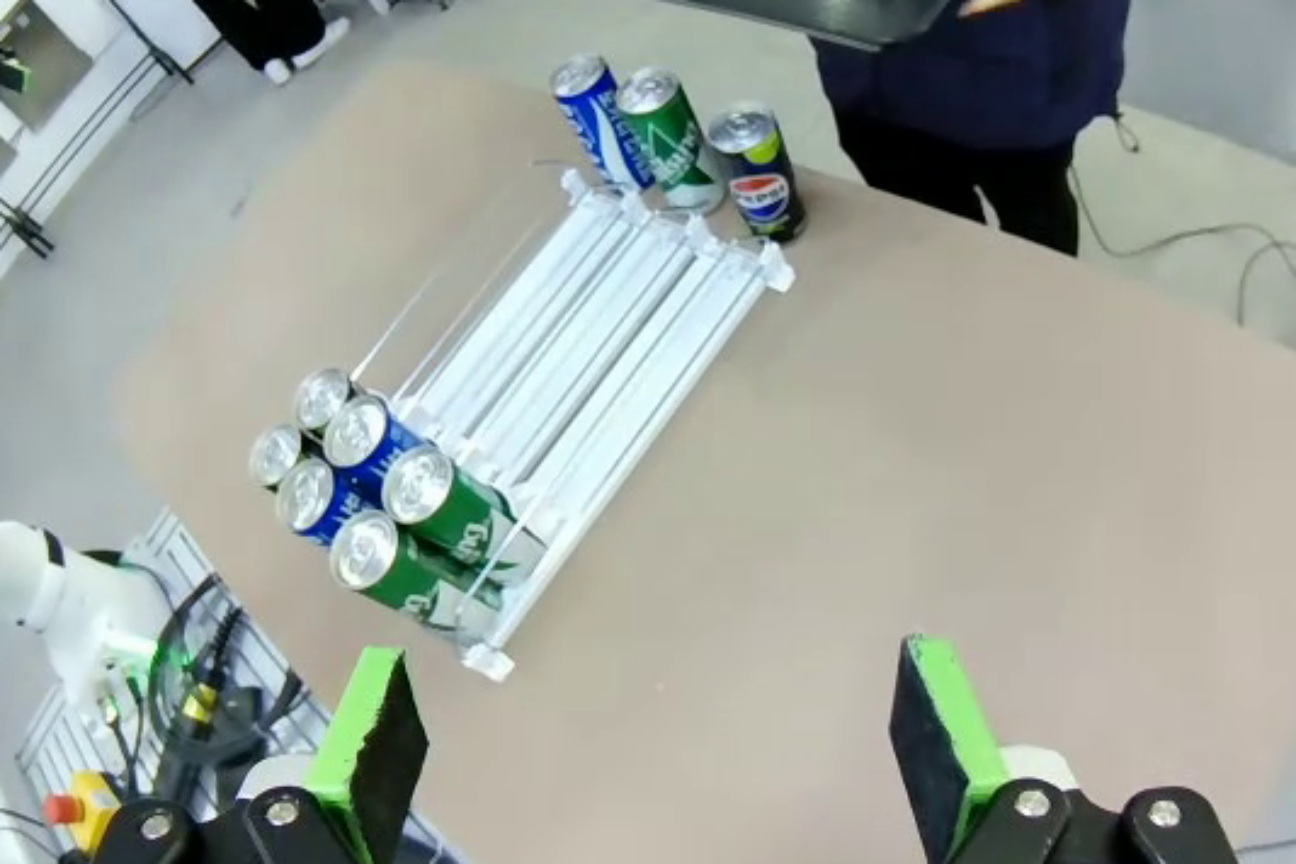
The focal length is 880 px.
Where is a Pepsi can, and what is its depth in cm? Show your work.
Pixel: (748, 132)
Edges: (730, 186), (789, 162)
Size in pixels = sqrt((789 - 730)**2 + (186 - 162)**2) = 64 px
Physical size ~ 4.7 cm
Depth = focal length * physical size / size in pixels = 880 * 4.7 / 64 = 64.6 cm
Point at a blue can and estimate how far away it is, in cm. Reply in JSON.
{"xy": [581, 83], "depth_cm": 68.4}
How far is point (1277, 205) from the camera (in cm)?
150.9
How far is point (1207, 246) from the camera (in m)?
1.530
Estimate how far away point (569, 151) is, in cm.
84.5
